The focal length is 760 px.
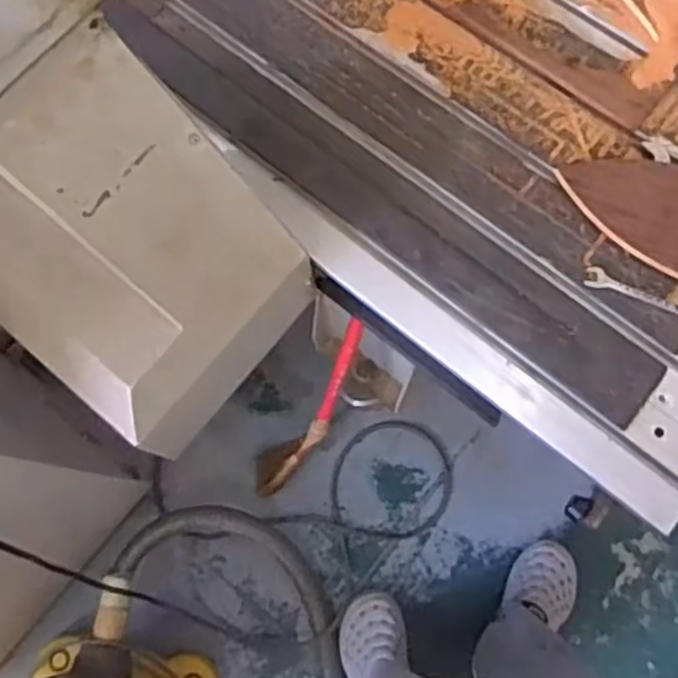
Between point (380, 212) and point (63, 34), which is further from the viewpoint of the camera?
point (380, 212)

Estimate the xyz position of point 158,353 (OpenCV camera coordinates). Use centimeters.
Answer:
(-17.2, 1.1, 74.3)

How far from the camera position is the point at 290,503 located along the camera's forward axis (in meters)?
1.499

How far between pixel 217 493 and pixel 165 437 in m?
0.732

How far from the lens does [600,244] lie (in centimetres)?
82.4

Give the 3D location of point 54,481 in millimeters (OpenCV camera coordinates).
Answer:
(-424, 208, 1181)

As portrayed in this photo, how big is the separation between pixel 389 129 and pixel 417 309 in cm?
22.0

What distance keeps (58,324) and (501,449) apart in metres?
0.963

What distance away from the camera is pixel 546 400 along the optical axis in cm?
79.4

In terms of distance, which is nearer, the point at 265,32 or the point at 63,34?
the point at 63,34

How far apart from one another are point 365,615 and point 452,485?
285 millimetres

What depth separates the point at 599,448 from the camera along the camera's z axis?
2.550 ft

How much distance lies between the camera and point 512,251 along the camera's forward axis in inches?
32.72

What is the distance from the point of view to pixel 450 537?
1493mm

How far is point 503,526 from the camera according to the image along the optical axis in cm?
148.4

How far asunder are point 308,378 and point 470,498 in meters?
0.393

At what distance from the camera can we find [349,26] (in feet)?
3.013

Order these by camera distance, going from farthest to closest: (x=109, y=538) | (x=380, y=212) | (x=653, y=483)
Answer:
(x=109, y=538)
(x=380, y=212)
(x=653, y=483)

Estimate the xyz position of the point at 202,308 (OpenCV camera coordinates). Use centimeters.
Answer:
(-13.4, -3.3, 75.9)

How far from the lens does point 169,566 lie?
58.27 inches

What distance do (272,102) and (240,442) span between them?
0.854 m

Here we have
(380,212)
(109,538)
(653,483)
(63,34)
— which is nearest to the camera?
(63,34)
